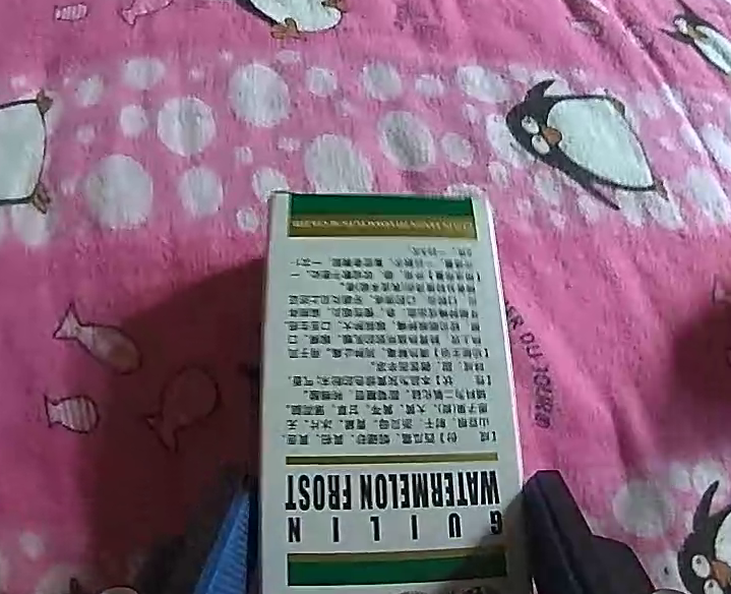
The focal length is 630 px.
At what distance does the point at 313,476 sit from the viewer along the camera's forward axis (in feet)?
0.362

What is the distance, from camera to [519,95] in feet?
0.659

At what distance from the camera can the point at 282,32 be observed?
7.71 inches

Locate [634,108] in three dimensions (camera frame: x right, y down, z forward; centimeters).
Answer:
(9.8, -7.1, 21.0)

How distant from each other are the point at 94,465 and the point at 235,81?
0.119 meters

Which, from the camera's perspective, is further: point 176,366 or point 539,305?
point 539,305

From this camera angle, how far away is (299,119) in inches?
7.15

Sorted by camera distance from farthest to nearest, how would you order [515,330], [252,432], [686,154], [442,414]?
[686,154] > [515,330] > [252,432] > [442,414]

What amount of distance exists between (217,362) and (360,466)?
5.2 cm

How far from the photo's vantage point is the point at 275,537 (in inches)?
4.13

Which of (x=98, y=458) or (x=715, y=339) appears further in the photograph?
(x=715, y=339)

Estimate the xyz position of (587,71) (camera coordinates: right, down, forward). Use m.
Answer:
(0.081, -0.085, 0.213)

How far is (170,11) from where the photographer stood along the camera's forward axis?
0.193 meters

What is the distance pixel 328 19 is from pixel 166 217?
0.305 feet

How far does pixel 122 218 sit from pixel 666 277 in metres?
0.161

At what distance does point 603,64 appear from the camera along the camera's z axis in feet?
0.711

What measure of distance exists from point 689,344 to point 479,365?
3.54 inches

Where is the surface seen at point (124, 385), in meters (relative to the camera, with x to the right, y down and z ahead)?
(-0.058, 0.021, 0.141)

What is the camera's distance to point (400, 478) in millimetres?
111

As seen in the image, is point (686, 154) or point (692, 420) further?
point (686, 154)

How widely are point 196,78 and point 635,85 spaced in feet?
0.521

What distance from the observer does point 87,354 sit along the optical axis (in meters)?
0.143

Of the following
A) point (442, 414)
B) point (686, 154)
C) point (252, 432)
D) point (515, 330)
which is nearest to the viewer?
point (442, 414)
